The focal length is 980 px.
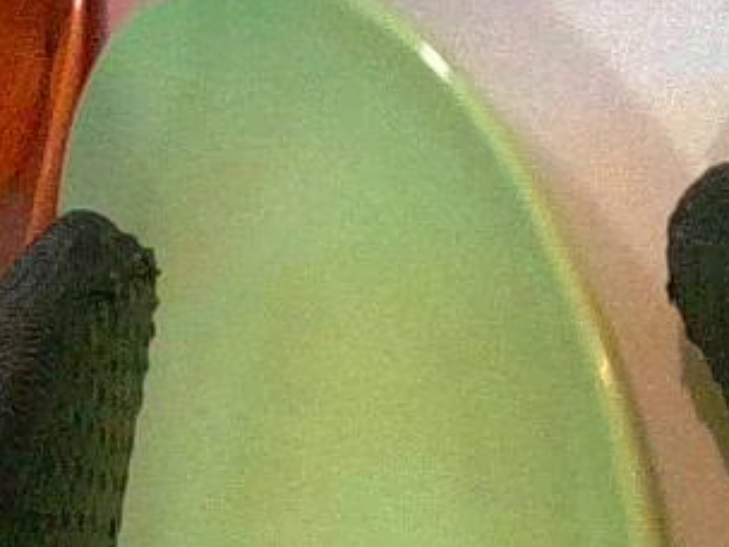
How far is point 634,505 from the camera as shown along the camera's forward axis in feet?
0.34

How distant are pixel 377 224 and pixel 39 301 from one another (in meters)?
0.08

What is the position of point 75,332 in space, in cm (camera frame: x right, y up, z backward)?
(-2.4, -0.5, -8.1)

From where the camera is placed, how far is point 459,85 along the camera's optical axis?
0.457ft

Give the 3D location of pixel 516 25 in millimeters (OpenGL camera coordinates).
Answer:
(22, 36, -138)

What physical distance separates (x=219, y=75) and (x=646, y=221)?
0.11 m

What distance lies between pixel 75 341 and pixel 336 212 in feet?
0.30

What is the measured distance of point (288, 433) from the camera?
0.606 feet

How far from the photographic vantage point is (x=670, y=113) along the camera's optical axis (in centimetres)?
11.9

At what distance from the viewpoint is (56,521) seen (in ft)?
0.24

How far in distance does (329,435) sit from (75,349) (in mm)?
97

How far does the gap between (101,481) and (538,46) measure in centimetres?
8.5

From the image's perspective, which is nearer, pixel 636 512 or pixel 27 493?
pixel 27 493

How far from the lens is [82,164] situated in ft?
0.84

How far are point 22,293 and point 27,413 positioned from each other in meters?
0.02

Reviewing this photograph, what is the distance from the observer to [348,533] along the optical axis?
168 mm

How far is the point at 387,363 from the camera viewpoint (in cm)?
15.8

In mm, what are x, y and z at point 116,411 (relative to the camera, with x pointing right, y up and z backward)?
(-23, -13, -90)

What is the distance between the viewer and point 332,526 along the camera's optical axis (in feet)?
0.56
